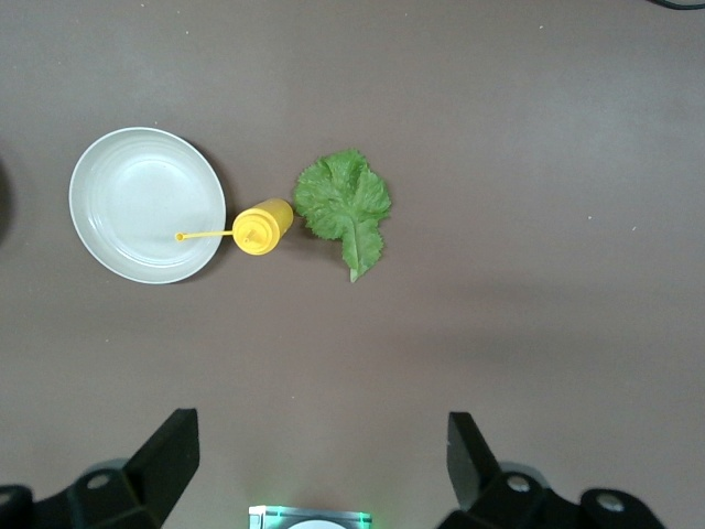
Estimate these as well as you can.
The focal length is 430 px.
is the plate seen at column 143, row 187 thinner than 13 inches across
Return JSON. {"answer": true}
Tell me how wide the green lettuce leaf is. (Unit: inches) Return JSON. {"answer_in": 5.6}
